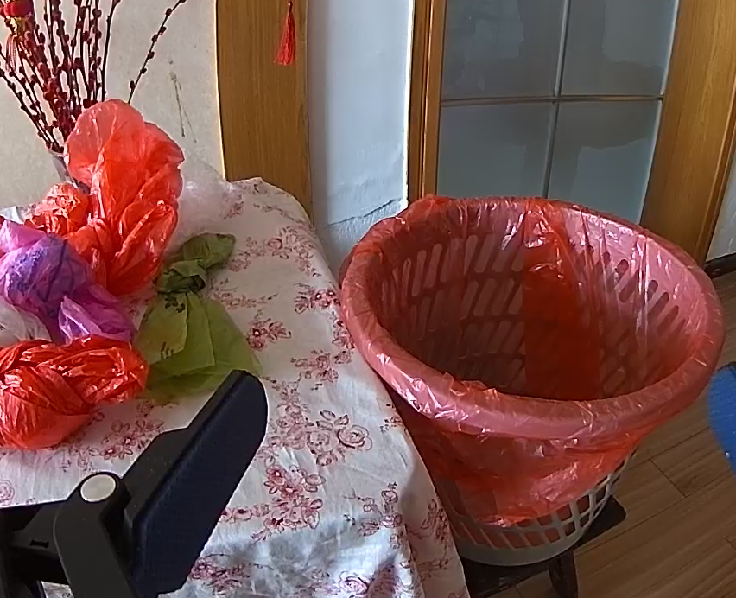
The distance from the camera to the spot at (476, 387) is 28.1 centimetres.
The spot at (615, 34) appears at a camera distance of 129.8 centimetres.
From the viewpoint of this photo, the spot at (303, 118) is 91.7 centimetres away.
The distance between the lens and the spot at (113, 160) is 39.5 centimetres.
